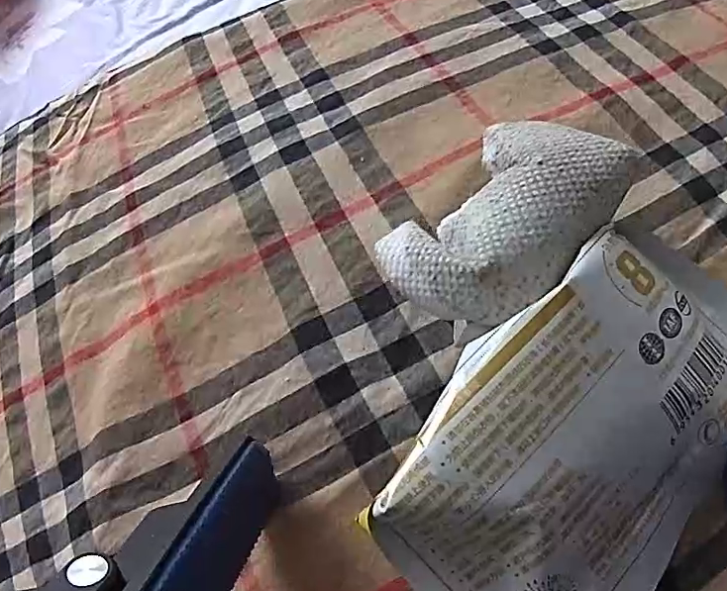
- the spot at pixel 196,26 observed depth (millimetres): 621
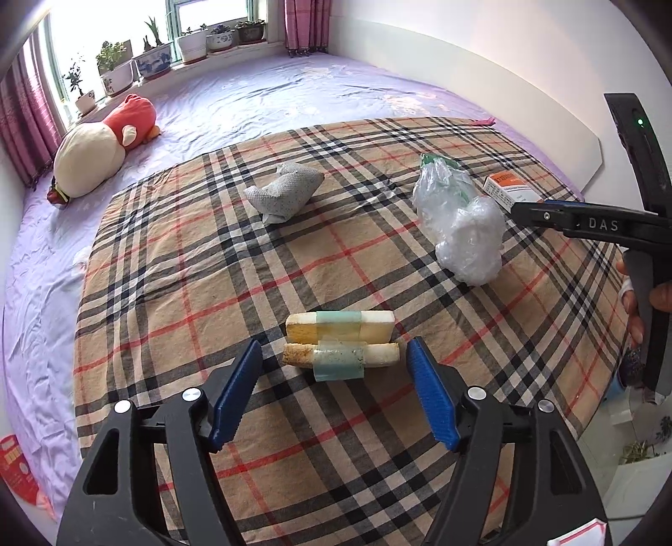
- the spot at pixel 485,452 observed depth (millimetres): 47
